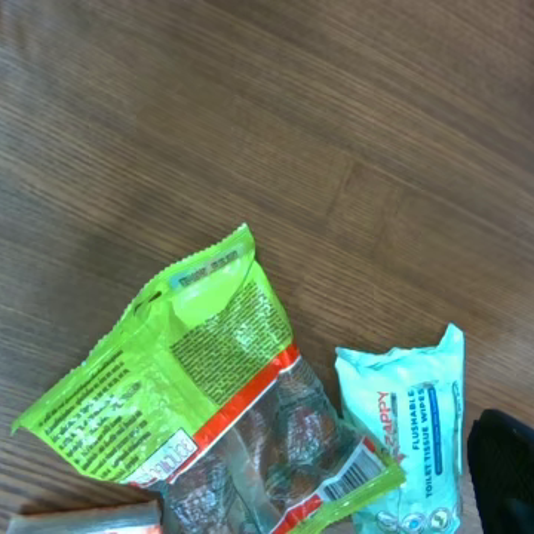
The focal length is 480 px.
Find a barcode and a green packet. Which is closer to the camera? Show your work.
Barcode: at (365, 467), depth ~ 25.5 cm
Green packet: at (190, 416), depth ~ 22.4 cm
Depths: 22.4 < 25.5
Closer to the camera: green packet
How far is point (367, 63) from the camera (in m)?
0.285
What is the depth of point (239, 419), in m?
0.230
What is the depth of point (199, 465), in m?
0.223
